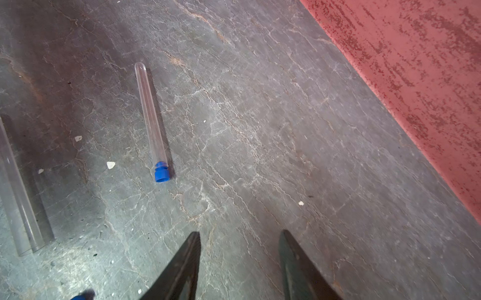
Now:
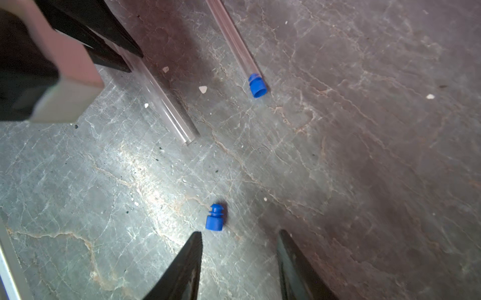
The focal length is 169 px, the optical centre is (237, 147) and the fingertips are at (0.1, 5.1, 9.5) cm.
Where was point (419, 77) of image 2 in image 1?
[295, 186]
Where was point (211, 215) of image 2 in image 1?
out of view
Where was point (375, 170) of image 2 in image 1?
[250, 266]
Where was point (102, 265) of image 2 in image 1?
out of view
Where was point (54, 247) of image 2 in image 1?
out of view
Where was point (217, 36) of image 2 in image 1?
[140, 118]
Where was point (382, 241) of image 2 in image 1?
out of view
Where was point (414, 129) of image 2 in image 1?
[286, 230]
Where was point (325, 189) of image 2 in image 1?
[202, 283]
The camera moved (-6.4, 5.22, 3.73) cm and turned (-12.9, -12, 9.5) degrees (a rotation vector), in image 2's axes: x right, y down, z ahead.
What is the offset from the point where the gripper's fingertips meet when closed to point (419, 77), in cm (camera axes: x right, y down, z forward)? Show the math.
In image 1: (295, 186)
Lens distortion: small
Corrected for the turn = (295, 186) rotated by (12.9, 12, -9.5) degrees = (340, 135)
Parallax in x = 340 - 419 = -79 px
Pixels from centre = 340 - 237 = 103 px
Depth = (focal length * move right - pixels from centre * move ahead) / parallax = (169 * (-6.4) - 103 * 3.73) / (-79) = (-1081.6 - 384.19) / (-79) = -1465.79 / (-79) = 18.6 cm
Right of the camera ≈ 20.1 cm
Down from the camera ≈ -7.2 cm
Offset = (right, down, depth) - fingertips = (20.1, -7.2, 18.6) - (0.1, 5.1, 9.5) = (20.0, -12.3, 9.1) cm
Between the fingers? no
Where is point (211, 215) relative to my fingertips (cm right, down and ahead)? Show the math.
In image 1: out of view, so can't triangulate
Depth ≈ 15.5 cm
Right of the camera ≈ -2.4 cm
Down from the camera ≈ 5.8 cm
Offset = (right, down, depth) - fingertips = (-2.4, 5.8, 15.5) - (0.1, 5.1, 9.5) = (-2.5, 0.7, 6.0) cm
Between the fingers? no
